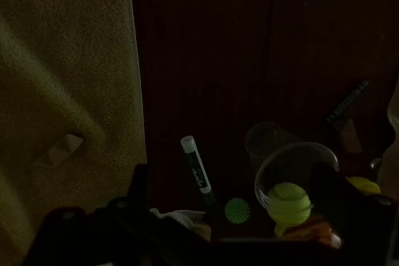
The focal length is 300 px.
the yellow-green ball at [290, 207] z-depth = 42.5 cm
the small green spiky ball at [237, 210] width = 4.1 cm
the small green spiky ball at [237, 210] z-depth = 45.8 cm
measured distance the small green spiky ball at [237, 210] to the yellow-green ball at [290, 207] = 7.6 cm
